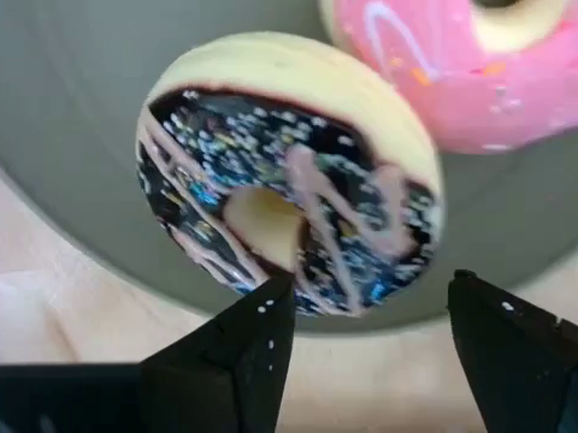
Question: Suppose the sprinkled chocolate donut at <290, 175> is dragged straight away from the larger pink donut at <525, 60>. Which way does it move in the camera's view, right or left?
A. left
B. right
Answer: A

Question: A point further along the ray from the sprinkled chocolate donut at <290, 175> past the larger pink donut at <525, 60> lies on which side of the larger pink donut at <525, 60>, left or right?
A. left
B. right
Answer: B

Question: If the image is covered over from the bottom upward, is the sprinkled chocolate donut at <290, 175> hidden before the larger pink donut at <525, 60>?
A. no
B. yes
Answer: B

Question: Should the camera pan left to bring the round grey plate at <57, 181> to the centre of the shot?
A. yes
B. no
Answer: A

